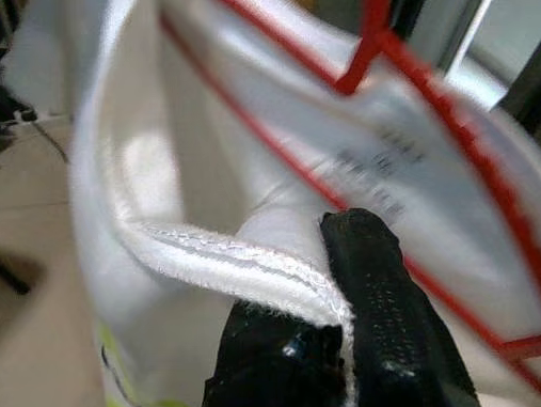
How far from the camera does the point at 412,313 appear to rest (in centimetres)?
6.0

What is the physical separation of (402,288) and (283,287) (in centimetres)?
1.8

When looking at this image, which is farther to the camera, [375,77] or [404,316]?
[375,77]

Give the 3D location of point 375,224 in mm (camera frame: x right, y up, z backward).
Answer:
(19, -4, -77)

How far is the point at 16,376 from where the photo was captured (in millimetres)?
857

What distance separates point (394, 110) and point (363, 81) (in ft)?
0.04

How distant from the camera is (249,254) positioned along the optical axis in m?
0.06

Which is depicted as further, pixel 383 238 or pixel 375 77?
pixel 375 77

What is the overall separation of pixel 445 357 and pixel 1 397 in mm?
1009

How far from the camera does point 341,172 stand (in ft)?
0.51

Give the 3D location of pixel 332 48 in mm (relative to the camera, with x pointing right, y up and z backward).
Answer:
(20, 51, -137)

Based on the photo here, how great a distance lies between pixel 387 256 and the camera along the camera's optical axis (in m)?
0.07

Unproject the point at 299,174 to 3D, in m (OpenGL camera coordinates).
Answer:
(0.010, 0.011, -0.160)

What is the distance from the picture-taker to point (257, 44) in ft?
0.48

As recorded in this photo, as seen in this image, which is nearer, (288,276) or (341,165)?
(288,276)

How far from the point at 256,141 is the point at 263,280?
4.10 inches

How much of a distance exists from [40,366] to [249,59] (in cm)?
92.1

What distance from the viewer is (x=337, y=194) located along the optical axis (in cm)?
15.6

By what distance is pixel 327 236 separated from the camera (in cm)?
7.5

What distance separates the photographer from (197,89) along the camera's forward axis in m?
0.15
